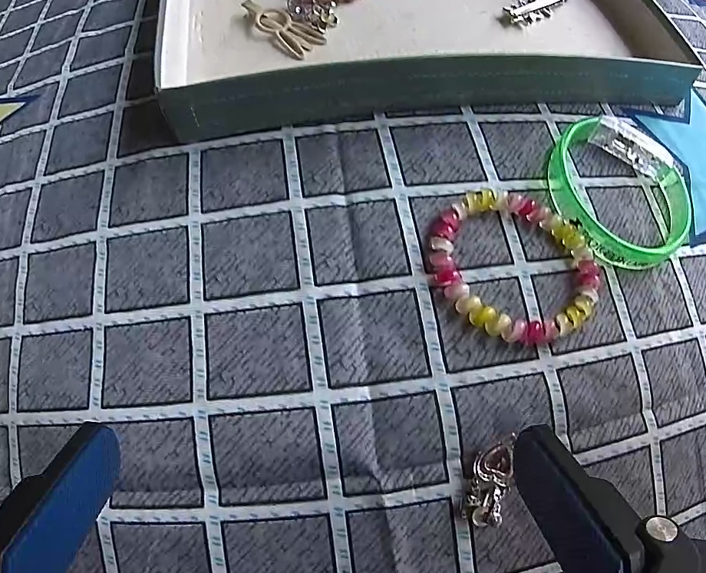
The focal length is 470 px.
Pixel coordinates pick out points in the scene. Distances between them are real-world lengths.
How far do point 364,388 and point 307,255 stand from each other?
0.180 ft

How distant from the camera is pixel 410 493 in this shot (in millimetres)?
149

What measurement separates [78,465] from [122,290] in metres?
0.106

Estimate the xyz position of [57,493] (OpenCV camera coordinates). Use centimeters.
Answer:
(-5.6, 4.0, 7.2)

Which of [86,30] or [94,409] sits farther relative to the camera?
[86,30]

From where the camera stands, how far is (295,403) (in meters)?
0.159

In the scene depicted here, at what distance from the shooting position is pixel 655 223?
0.635 ft

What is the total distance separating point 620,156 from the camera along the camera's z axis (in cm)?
20.4

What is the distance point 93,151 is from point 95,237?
5.2 cm

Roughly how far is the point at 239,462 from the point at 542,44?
0.258m

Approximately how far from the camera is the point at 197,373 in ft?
0.534

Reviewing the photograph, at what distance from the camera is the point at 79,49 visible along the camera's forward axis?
0.756 ft

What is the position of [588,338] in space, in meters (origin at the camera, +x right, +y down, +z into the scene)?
(0.094, 0.020, 0.172)

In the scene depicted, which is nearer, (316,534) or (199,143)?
(316,534)

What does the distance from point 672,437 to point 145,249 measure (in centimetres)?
23.3

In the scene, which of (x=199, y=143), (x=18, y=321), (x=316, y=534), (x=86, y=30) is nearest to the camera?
(x=316, y=534)

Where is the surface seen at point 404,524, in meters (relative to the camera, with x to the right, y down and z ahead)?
(0.019, 0.080, 0.146)

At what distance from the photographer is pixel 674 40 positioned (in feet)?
0.680

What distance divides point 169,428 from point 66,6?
30.7cm

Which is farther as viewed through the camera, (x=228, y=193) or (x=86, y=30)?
(x=86, y=30)

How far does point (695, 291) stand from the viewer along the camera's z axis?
7.12 inches

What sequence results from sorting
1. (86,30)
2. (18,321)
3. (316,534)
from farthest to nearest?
(86,30) → (18,321) → (316,534)

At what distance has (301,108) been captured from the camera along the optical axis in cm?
19.5
